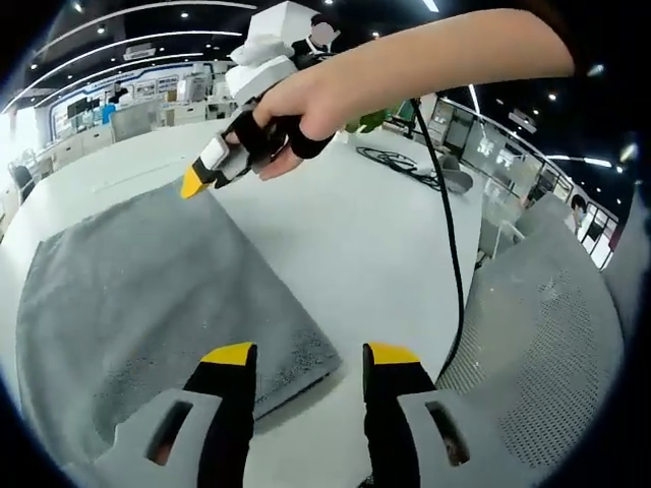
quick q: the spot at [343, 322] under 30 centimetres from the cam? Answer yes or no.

yes

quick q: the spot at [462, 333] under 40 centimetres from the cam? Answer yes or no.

yes

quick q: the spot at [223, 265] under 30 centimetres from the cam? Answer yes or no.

yes

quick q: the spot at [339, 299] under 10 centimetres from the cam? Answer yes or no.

no

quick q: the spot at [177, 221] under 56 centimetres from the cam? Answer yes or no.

yes

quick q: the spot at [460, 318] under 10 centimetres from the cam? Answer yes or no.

no

